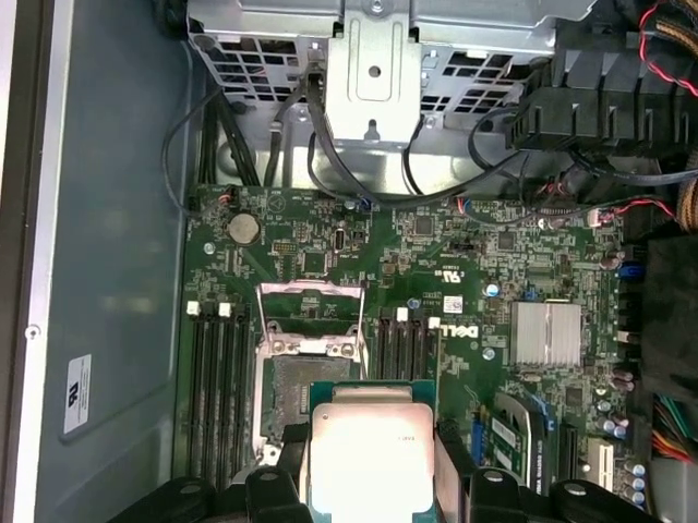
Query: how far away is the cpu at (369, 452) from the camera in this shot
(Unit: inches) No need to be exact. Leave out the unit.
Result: 6
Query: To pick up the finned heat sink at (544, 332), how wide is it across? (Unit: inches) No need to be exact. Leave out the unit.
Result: 2
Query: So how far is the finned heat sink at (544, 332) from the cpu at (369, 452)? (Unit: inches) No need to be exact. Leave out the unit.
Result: 7
